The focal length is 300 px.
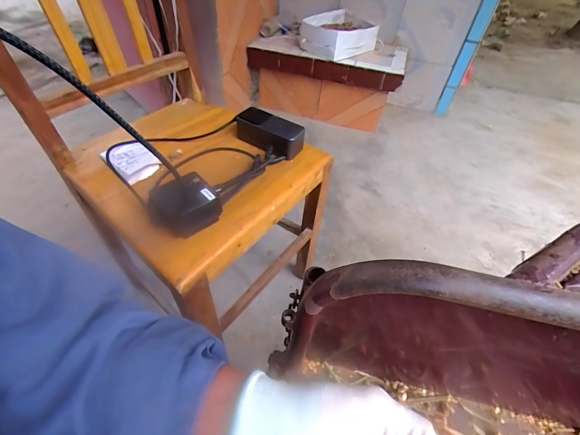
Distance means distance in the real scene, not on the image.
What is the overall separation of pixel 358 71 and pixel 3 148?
165.4 centimetres

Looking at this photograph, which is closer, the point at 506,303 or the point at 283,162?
the point at 506,303

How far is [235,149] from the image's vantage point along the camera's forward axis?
59.2 cm

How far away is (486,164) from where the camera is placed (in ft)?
4.489

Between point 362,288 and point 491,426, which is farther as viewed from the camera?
point 491,426

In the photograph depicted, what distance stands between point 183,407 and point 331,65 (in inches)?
53.10

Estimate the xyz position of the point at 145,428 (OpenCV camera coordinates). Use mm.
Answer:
(-105, 154, 219)

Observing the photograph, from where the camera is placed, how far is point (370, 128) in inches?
56.52

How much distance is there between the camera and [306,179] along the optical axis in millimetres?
554

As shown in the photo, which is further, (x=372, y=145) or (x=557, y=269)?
(x=372, y=145)

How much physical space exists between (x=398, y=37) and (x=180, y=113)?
1168 millimetres

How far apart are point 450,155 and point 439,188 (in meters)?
0.202

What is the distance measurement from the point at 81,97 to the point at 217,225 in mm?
333

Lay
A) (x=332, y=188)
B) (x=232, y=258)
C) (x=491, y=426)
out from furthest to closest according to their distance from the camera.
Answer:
1. (x=332, y=188)
2. (x=232, y=258)
3. (x=491, y=426)

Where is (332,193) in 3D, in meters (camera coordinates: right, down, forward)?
(0.174, -0.097, 1.219)

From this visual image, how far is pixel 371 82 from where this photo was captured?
127.7cm

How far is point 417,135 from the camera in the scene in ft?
4.588

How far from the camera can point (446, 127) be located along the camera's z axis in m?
1.474

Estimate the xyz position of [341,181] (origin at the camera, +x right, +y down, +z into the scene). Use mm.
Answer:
(214, -151, 1255)

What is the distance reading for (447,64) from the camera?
143.1cm

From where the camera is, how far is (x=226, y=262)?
0.455 m

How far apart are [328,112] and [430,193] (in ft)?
1.986

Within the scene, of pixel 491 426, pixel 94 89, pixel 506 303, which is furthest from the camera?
pixel 94 89
